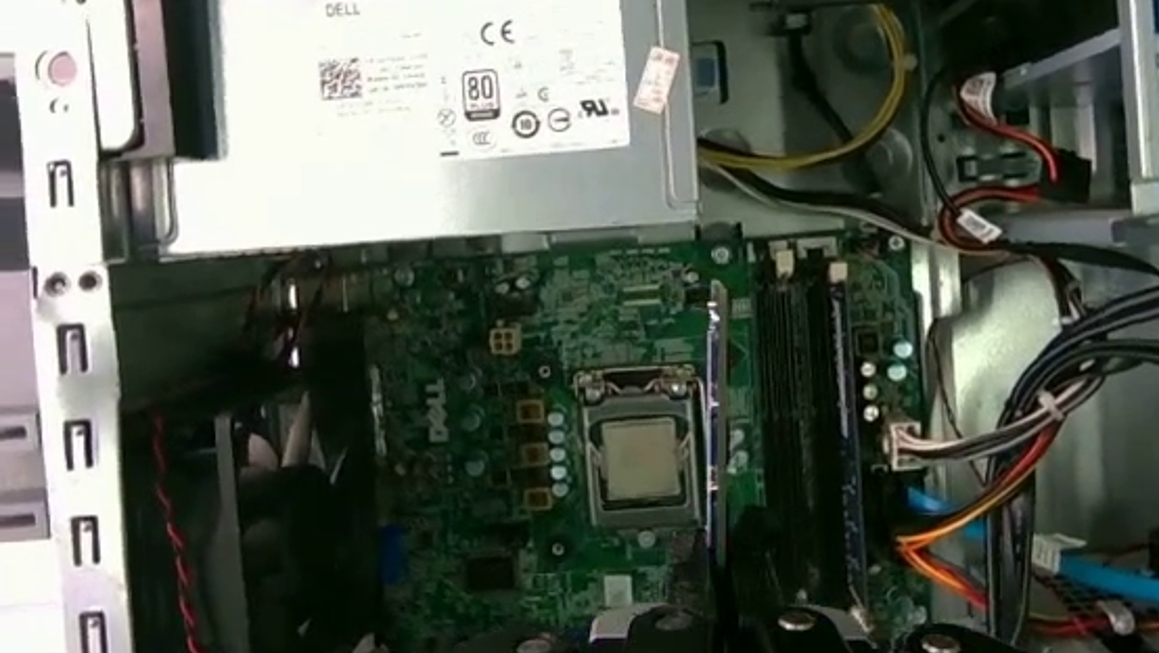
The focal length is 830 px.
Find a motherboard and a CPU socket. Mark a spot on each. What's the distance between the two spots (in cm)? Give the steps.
Motherboard: pixel (578, 402), depth ≈ 34.4 cm
CPU socket: pixel (639, 413), depth ≈ 34.0 cm
Difference in the image plane ≈ 2.5 cm
Depth difference = 34.4 - 34.0 = 0.4 cm
Straight-line distance = sqrt(difference in the image plane^2 + depth difference^2) = sqrt(2.5^2 + 0.4^2) = 2.5 cm
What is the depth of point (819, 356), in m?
0.337
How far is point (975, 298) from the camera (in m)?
0.361
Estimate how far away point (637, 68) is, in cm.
20.2
